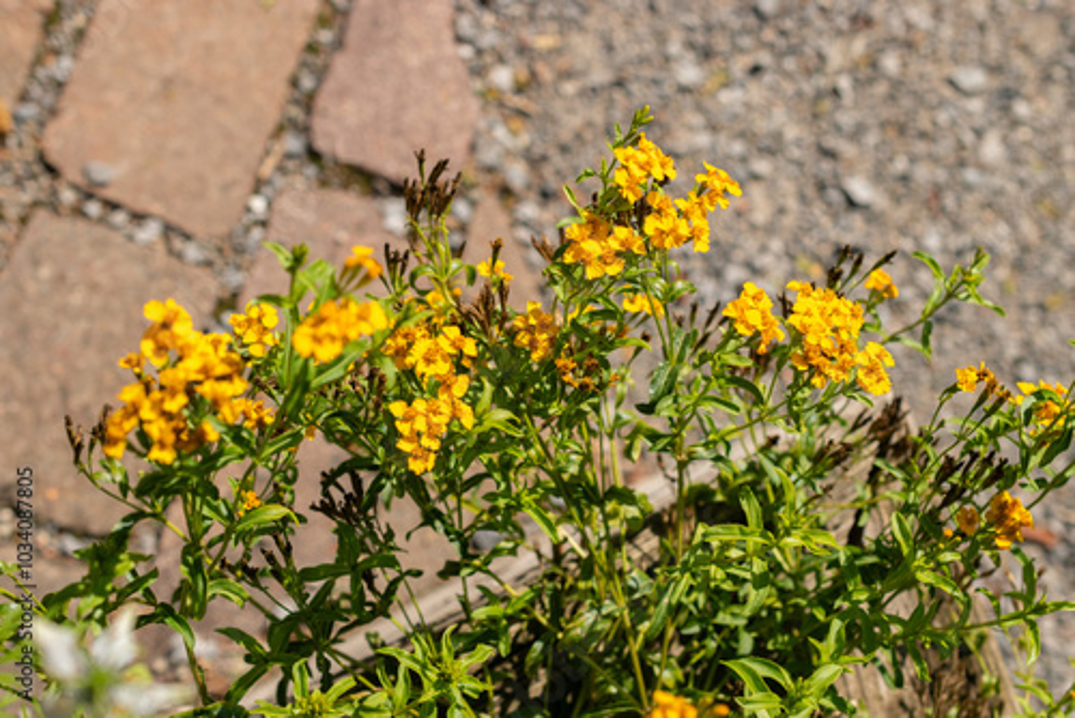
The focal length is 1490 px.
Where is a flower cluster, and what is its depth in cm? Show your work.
Pixel: (658, 213)
Edge pixels: (564, 259), (723, 170)
Span in the image = √((723 − 564)² + (259 − 170)²) = 182 px
True span ≈ 7.6 cm
Depth = focal length × true span / span in the image = 1490 × 7.6 / 182 = 62.2 cm
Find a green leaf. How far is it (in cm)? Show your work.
Pixel: (760, 673)
Edge pixels: (723, 663), (794, 682)
Span in the image = √((794 − 723)² + (682 − 663)²) = 73 px
True span ≈ 3.2 cm
Depth = focal length × true span / span in the image = 1490 × 3.2 / 73 = 65.3 cm
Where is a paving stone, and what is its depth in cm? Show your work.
Pixel: (319, 235)
Edge pixels: (248, 274), (379, 211)
Span in the image = √((379 − 248)² + (274 − 211)²) = 145 px
True span ≈ 11.0 cm
Depth = focal length × true span / span in the image = 1490 × 11.0 / 145 = 113.0 cm
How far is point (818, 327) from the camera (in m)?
0.625
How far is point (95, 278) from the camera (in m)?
1.080
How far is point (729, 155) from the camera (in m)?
1.242
